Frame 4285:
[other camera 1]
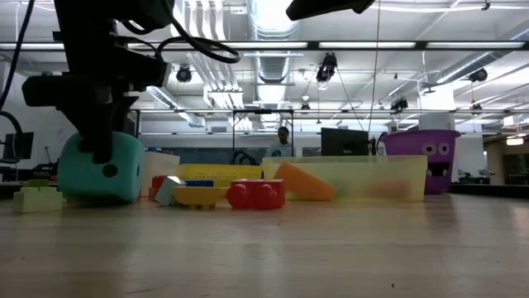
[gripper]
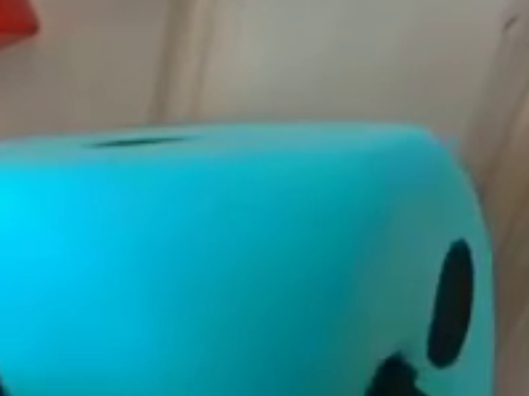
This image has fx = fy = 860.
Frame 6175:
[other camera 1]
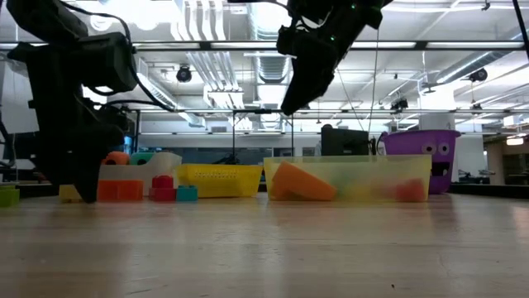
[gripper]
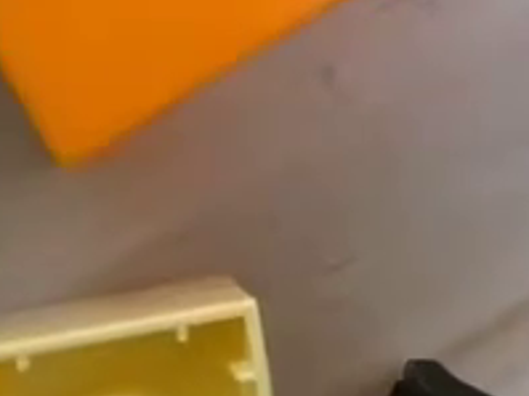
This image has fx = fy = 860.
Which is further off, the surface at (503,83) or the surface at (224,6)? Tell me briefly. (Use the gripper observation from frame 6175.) The surface at (503,83) is further away.
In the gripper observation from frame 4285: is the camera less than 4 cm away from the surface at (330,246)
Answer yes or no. No
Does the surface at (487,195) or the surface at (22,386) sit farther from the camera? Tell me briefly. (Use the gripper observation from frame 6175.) My answer is the surface at (487,195).
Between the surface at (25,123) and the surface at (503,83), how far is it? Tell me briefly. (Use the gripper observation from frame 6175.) roughly 6 cm
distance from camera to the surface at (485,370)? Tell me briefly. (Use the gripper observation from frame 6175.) Around 12 cm.
